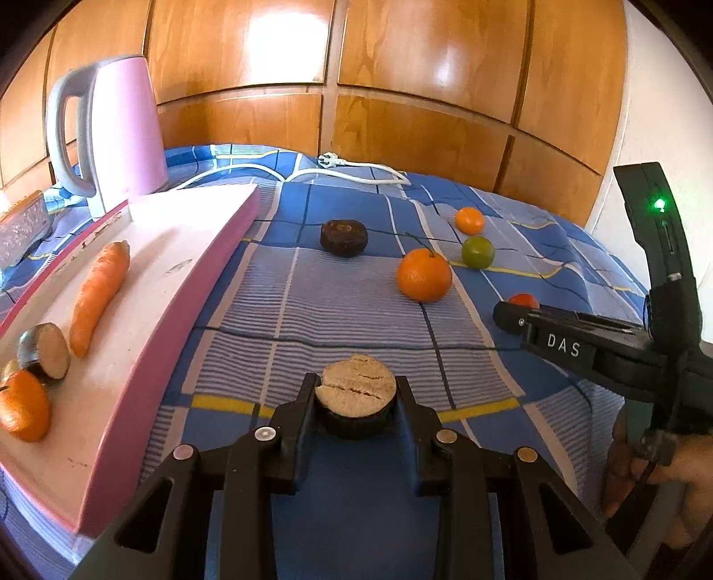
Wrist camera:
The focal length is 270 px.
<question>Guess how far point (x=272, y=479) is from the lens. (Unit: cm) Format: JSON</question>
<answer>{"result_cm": 6.3}</answer>
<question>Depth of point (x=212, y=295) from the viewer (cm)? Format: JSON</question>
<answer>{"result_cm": 16.2}</answer>
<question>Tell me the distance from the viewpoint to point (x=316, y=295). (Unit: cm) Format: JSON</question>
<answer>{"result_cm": 17.8}</answer>
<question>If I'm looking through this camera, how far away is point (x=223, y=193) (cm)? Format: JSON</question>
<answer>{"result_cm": 23.9}</answer>
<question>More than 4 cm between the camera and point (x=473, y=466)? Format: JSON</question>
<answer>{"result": true}</answer>
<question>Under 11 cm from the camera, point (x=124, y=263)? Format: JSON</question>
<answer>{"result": false}</answer>
